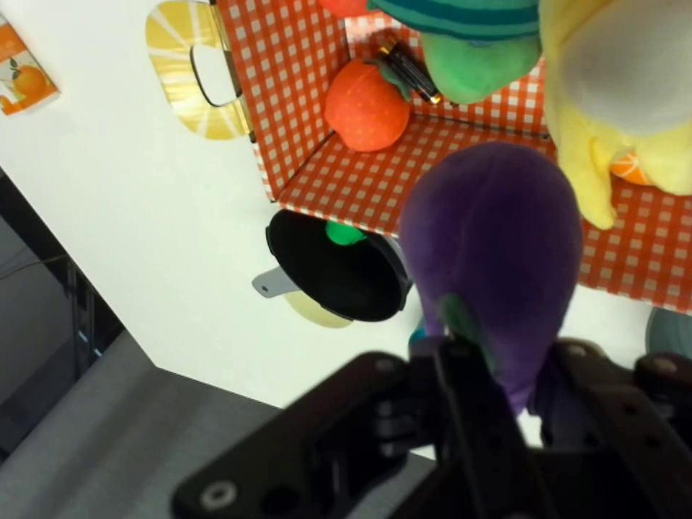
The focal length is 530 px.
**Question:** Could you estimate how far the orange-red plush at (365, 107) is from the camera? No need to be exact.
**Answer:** 13 inches

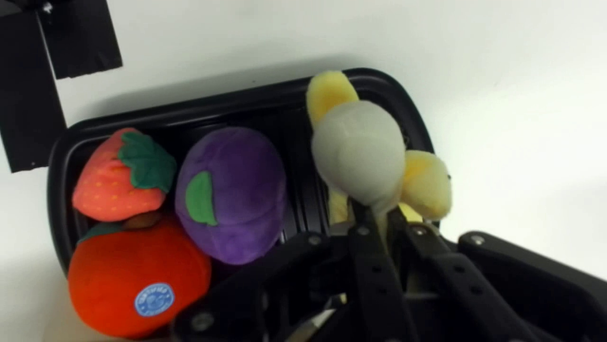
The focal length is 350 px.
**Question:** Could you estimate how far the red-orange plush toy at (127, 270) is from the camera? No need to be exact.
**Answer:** 8 inches

